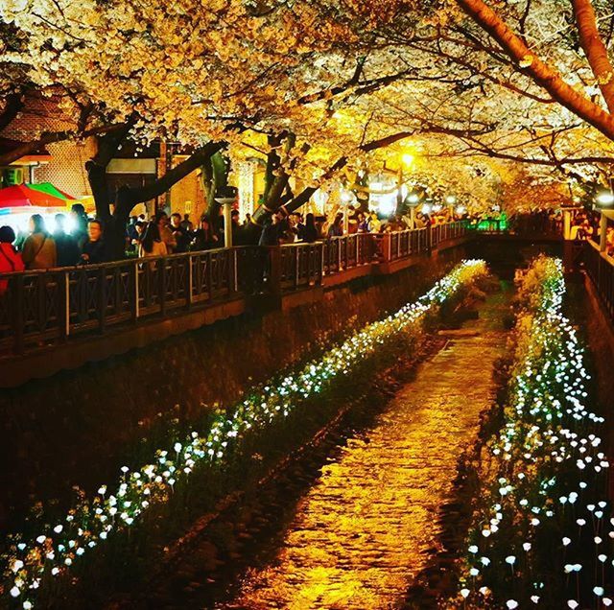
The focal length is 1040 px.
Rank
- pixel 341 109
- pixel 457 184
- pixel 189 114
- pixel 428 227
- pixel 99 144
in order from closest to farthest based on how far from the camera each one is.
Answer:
pixel 189 114, pixel 99 144, pixel 341 109, pixel 428 227, pixel 457 184

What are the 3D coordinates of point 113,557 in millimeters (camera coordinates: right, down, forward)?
(-1807, 2363, 9727)

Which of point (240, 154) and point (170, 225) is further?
point (240, 154)

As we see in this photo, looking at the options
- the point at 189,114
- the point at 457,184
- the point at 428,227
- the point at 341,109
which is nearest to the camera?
the point at 189,114

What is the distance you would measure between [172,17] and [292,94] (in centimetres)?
515

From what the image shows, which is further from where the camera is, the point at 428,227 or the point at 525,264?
the point at 525,264

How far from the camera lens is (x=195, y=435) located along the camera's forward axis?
12906mm

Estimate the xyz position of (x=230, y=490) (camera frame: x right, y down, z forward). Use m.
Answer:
(-0.92, 2.24, 12.58)

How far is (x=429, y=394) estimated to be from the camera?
20.5 meters

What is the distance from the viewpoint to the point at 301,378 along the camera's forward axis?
1738cm

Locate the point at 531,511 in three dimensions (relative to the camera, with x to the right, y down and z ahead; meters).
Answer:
(2.28, 2.11, 10.60)

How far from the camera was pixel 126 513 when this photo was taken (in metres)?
10.2

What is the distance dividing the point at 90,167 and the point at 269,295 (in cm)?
432

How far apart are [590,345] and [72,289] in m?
11.2

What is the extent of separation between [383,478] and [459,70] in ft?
24.5

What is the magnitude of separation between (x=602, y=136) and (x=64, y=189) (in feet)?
49.9

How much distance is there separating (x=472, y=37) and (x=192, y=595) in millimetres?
6910

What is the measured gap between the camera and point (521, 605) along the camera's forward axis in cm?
857

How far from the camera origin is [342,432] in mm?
16797

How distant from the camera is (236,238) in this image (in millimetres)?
20312

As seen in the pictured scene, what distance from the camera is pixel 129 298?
13984 millimetres

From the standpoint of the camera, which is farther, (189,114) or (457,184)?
(457,184)

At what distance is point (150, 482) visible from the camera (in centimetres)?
1120
